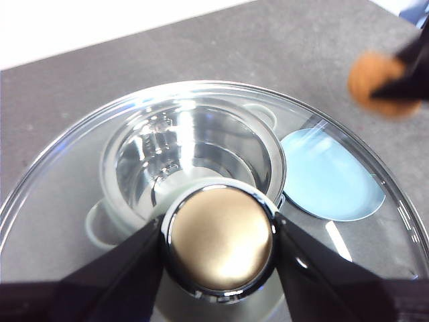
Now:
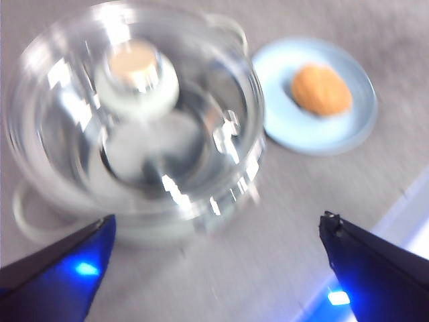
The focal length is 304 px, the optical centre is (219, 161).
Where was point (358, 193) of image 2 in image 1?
[373, 267]
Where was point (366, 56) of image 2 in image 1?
[384, 149]
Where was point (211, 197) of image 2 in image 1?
hidden
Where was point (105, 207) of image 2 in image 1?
hidden
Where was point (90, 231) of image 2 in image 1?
on the gripper
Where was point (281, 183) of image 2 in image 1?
hidden
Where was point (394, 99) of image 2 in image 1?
[409, 188]
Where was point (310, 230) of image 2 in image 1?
hidden
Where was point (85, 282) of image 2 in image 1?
on the gripper
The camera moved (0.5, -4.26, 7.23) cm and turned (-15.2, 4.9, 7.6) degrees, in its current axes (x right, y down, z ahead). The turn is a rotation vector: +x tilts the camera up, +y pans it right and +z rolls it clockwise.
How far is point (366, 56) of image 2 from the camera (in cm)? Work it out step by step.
In image 1: (384, 149)
Lens distortion: small
Corrected for the turn = (384, 149) rotated by (15.2, -4.9, -7.6) degrees = (351, 47)
Parallax in x = 351 − 366 = -15 px
Pixels from centre = 351 − 219 = 132 px
Depth = (focal length × move right − pixels from centre × move ahead) ÷ parallax = (304 × 0.5 − 132 × 7.23) ÷ (-15) = (152 − 954.36) ÷ (-15) = -802.36 ÷ (-15) = 53.5 cm
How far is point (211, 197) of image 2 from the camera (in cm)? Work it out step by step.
In image 1: hidden, so can't triangulate
Estimated depth ≈ 27.3 cm
